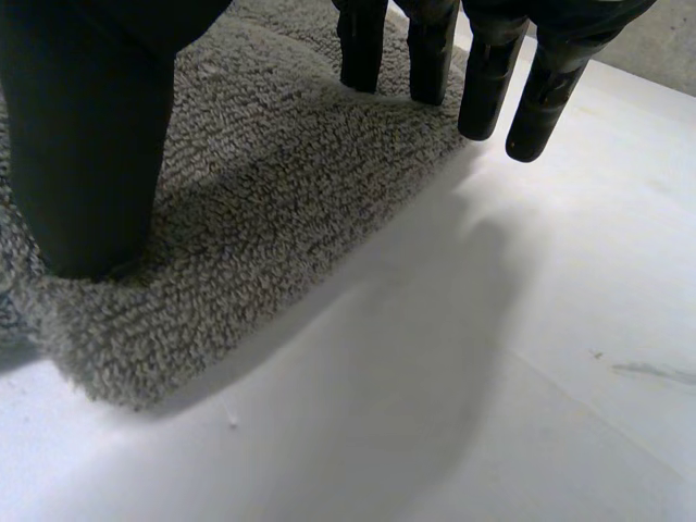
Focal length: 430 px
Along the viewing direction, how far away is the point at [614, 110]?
~36.2 cm
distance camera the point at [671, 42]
~48.8 cm
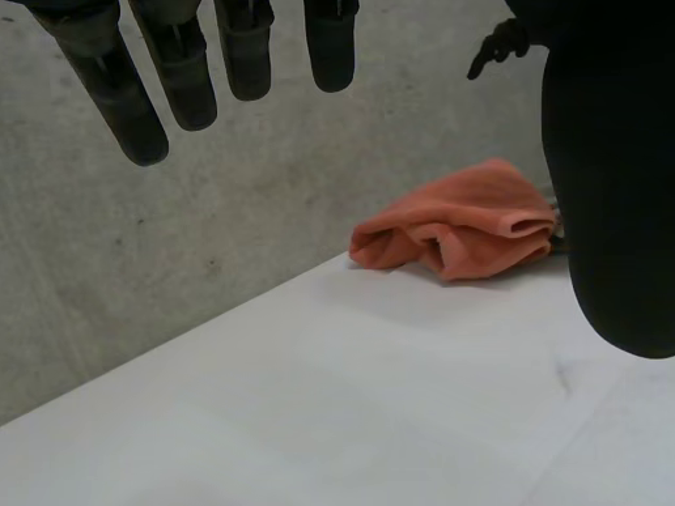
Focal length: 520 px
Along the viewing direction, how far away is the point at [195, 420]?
~47.8 cm
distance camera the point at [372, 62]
~93.5 cm
